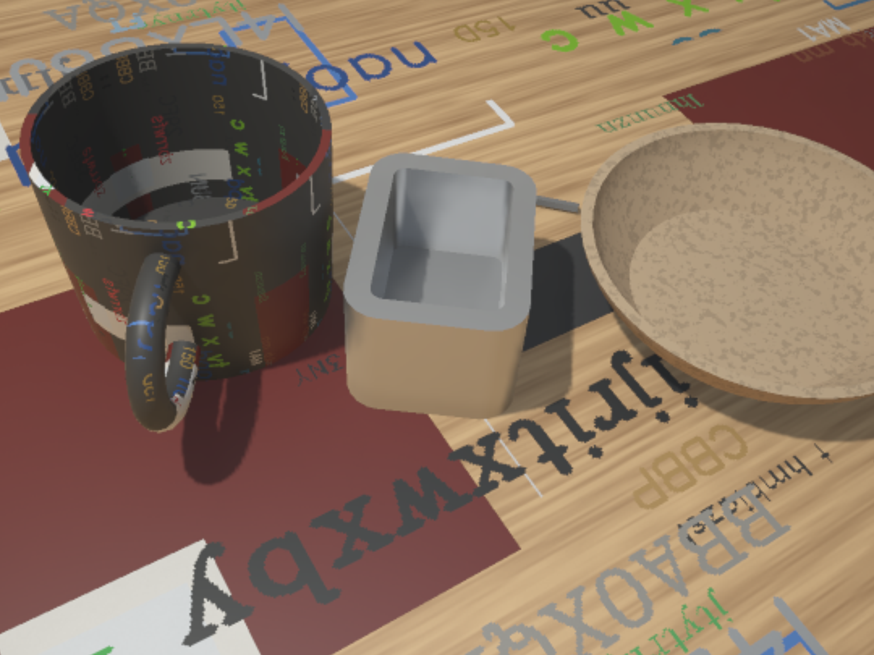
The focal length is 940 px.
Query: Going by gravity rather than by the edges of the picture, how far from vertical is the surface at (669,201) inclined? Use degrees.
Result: 42°
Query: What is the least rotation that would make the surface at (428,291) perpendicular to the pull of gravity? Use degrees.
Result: 0°
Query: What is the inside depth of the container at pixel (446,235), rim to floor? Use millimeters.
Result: 38 millimeters
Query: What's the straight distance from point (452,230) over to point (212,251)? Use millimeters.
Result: 100 millimeters
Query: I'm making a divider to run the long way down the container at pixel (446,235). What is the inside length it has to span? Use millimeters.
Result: 61 millimeters
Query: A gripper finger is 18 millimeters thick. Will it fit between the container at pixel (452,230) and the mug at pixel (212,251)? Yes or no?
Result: no
